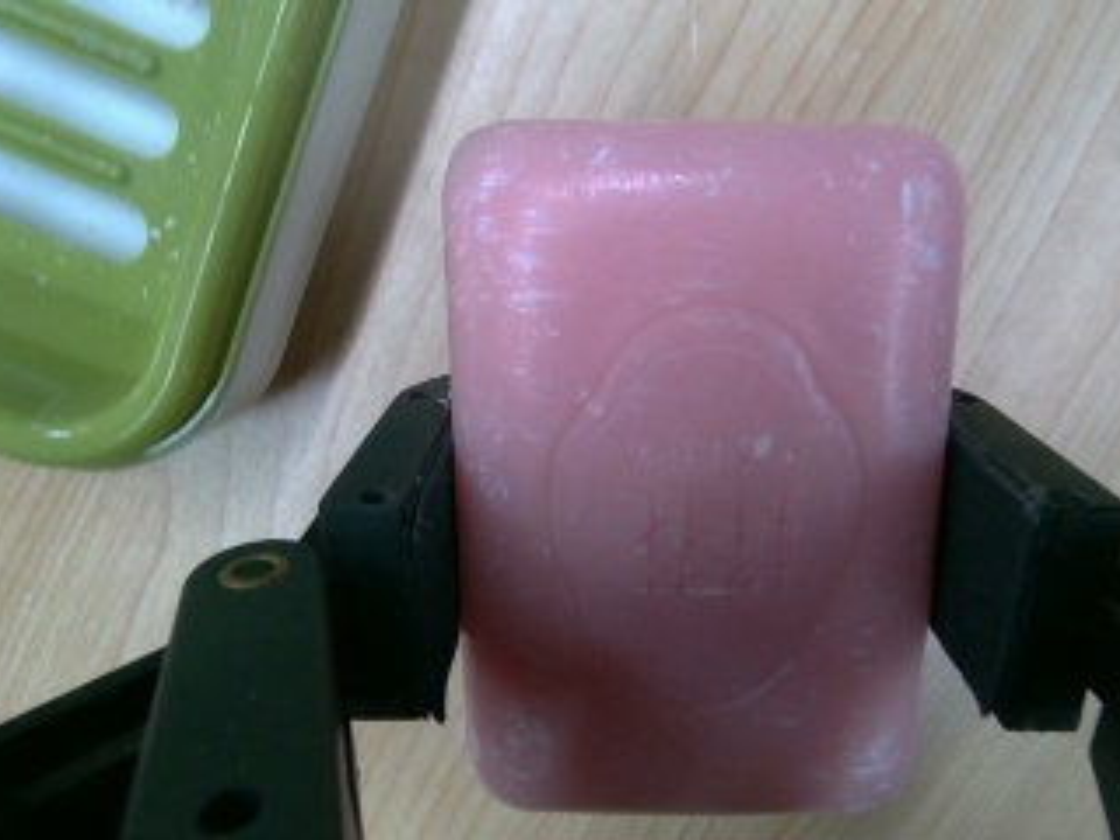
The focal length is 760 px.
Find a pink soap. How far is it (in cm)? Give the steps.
Location: (705, 474)
Edges: (456, 467), (939, 467)
Apparent size = 939 - 456 = 483 px
True size ≈ 4.5 cm
Depth = focal length * true size / apparent size = 760 * 4.5 / 483 = 7.1 cm
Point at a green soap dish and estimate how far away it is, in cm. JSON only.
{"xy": [75, 225], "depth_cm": 11.8}
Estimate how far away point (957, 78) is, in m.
0.125
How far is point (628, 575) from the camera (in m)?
0.069
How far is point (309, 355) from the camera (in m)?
0.134
